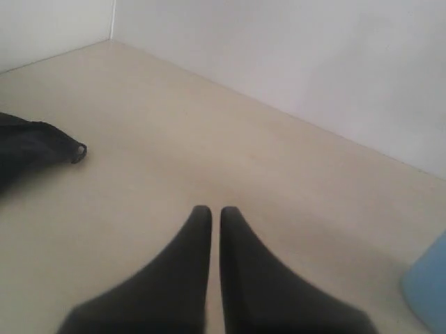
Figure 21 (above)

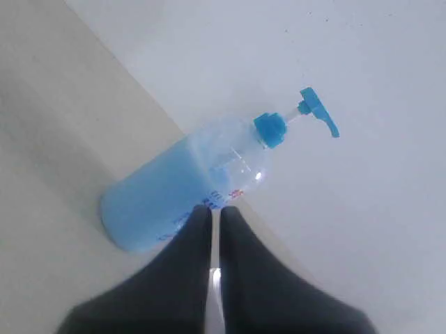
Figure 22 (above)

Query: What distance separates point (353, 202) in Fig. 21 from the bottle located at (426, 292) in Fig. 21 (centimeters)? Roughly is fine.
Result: 17 cm
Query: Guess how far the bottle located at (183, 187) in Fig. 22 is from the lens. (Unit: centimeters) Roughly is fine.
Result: 34 cm
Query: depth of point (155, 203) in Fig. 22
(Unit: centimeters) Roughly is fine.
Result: 35 cm
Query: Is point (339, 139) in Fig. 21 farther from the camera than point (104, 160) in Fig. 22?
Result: yes
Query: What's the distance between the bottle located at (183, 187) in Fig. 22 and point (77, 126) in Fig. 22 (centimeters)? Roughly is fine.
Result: 20 cm
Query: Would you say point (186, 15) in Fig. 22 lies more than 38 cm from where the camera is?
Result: yes
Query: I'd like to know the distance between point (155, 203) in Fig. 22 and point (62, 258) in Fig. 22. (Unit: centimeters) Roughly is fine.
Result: 10 cm
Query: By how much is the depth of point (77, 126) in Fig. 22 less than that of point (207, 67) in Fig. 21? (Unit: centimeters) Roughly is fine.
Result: 26 cm
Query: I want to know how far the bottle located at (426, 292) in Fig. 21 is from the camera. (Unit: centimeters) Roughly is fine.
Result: 34 cm
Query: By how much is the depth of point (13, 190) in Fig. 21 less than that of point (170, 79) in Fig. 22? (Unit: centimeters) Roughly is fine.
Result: 31 cm
